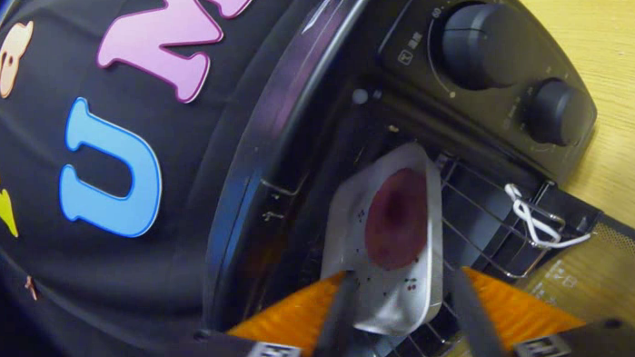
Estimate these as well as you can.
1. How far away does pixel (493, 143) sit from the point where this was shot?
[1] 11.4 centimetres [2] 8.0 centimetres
[1]
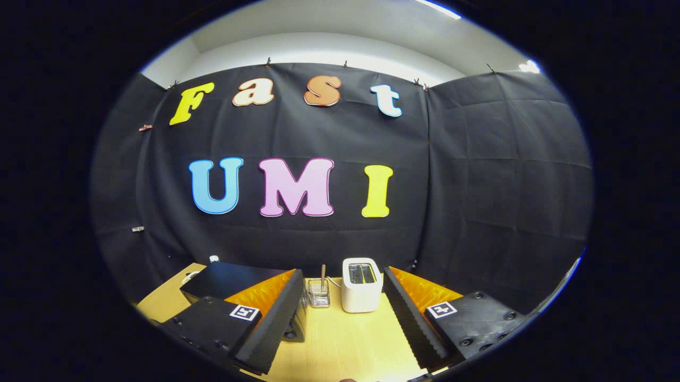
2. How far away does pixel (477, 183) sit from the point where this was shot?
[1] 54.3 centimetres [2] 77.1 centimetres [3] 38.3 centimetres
[2]
